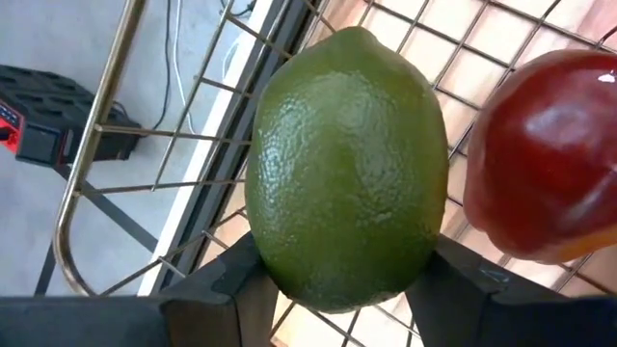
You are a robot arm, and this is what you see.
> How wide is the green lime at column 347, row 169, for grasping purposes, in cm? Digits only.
4.8
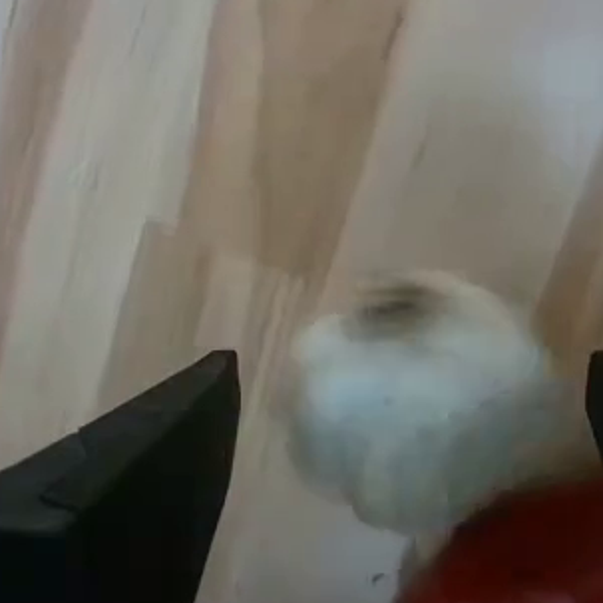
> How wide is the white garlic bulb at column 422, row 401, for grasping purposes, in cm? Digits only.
6.0
